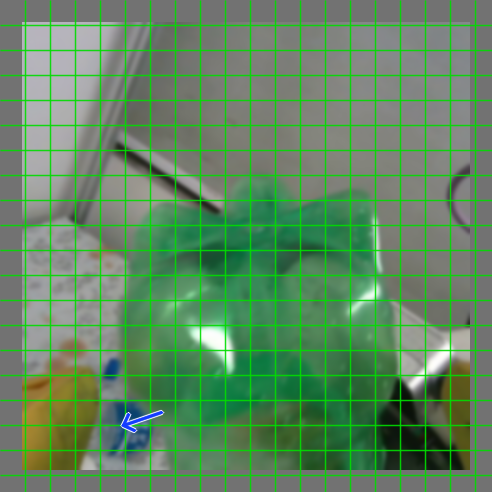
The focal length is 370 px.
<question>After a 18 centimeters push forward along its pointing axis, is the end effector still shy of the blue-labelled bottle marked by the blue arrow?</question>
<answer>yes</answer>
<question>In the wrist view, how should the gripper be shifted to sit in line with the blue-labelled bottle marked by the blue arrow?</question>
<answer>17.6 centimeters to the left and 32.0 centimeters down should do it.</answer>
